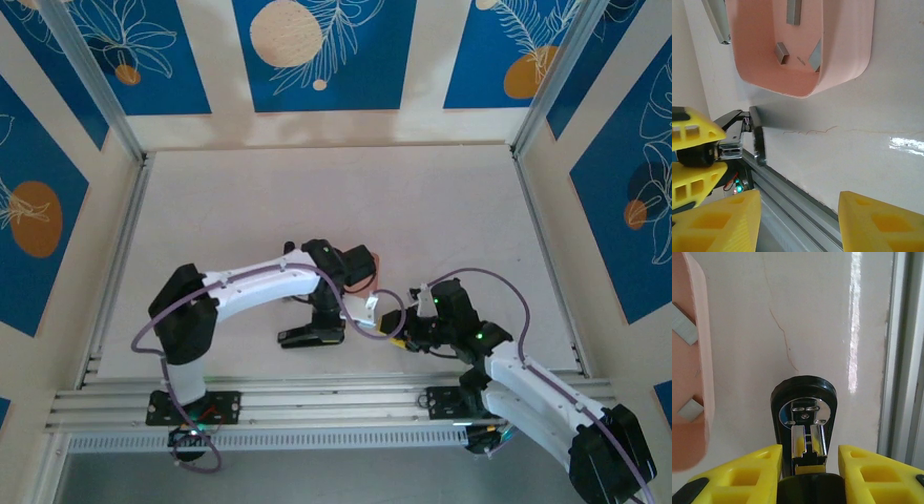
Moving forward 3 cm along where it's aimed, does the hand stay short of the stapler seen at (804, 396)? True or false?
False
Operator question: how far should I jog the arm left/right and up/down to center on the stapler seen at (804, 396)?
0.4 cm left and 2.3 cm up to line up with the stapler seen at (804, 396).
